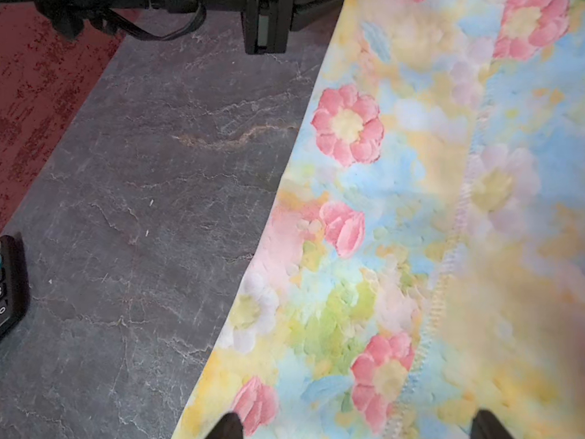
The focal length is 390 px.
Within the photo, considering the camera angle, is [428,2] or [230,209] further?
[230,209]

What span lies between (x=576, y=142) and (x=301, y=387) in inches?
7.20

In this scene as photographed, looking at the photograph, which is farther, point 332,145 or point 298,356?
point 332,145

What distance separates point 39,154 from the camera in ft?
1.980

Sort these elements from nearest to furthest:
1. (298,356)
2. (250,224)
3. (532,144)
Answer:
(532,144), (298,356), (250,224)

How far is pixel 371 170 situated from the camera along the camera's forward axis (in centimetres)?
23.2

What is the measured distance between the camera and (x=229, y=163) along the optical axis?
1.157 feet

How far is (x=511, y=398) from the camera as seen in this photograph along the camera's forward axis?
0.497 feet

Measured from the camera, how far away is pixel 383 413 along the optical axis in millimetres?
181

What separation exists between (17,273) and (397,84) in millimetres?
449

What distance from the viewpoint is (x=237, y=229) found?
320 mm

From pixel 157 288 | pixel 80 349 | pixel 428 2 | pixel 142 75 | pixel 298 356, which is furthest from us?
pixel 142 75

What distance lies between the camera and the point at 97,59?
60.5 cm

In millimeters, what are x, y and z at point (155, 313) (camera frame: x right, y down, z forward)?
(-109, 72, 340)

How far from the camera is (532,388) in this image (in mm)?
148

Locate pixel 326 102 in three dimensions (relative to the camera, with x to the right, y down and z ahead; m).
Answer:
(0.025, -0.075, 0.265)

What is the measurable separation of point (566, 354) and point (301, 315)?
0.136 metres

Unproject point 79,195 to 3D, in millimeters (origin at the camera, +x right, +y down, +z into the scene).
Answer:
(-231, -25, 473)

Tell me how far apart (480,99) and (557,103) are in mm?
40

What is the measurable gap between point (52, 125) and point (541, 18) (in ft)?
2.025

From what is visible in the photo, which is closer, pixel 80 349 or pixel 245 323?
pixel 245 323

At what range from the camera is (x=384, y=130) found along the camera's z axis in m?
0.233
